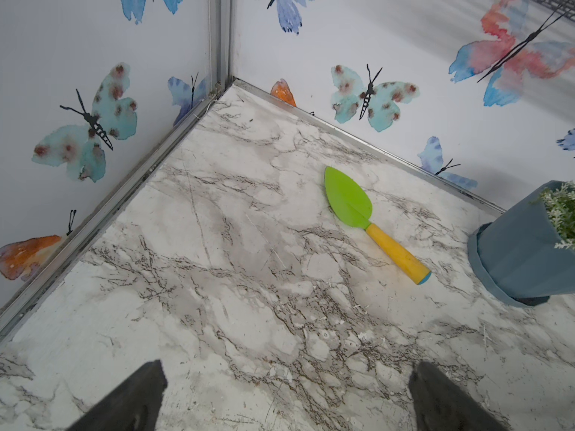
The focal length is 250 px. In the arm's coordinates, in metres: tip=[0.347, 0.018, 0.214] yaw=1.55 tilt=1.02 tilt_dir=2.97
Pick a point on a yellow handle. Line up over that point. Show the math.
Yellow handle: pixel (410, 265)
Going straight down, the gripper lands at: (237, 382)
Error right in the picture: about 0.219 m
Error up in the picture: about 0.130 m
Picture right, in the arm's axes = (cos(yaw), sin(yaw)) = (cos(1.55), sin(1.55)) = (0.021, 1.000)
Picture up, in the arm's axes = (-sin(yaw), cos(yaw)) = (-1.000, 0.021)
Move = error right * picture right + error up * picture up = 0.219 * (0.021, 1.000) + 0.130 * (-1.000, 0.021) = (-0.125, 0.222) m
Goal = tip + move = (0.347, 0.018) + (-0.125, 0.222) = (0.222, 0.240) m
Distance to move = sqrt((-0.125)^2 + 0.222^2) = 0.255 m
Lined up before the move (within 0.02 m)? 0.255 >= 0.02, so no
